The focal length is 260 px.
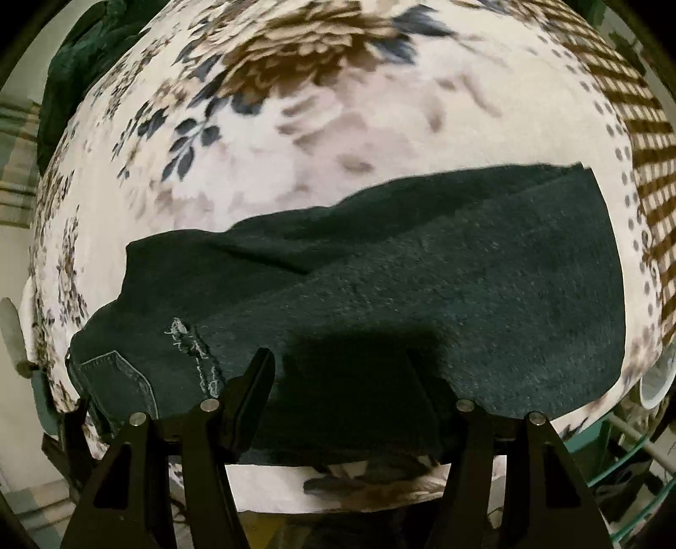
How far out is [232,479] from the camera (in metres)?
0.208

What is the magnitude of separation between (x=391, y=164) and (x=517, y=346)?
13.1cm

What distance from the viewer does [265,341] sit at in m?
0.156

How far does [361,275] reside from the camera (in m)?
0.138

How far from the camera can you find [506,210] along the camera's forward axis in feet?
0.366

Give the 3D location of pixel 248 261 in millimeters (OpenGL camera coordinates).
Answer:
(-57, 15, -159)

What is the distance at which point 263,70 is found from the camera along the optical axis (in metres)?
0.159

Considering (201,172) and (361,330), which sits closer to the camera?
(361,330)

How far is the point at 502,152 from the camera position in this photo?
0.122m

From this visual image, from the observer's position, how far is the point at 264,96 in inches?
6.21

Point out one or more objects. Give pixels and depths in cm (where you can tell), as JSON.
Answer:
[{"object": "checkered brown cloth", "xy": [647, 169]}, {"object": "floral bedspread", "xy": [296, 127], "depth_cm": 15.2}]

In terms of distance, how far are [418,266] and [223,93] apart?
223mm

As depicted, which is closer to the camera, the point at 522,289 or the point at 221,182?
the point at 522,289

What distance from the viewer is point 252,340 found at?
0.521 feet

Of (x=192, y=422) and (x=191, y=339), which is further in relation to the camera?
(x=191, y=339)

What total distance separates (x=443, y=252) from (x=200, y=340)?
17.6cm

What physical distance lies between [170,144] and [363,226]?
214 millimetres

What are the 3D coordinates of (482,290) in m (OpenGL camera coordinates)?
(0.077, -0.003, -0.122)
